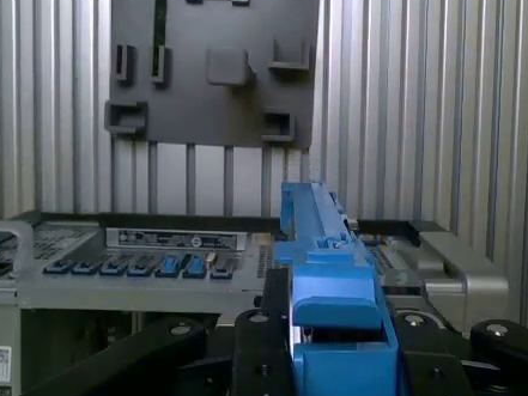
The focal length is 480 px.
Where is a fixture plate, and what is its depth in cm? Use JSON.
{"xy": [214, 74], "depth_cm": 34.1}
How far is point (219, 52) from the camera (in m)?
0.34
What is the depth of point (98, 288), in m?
0.32
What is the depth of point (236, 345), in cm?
9.8
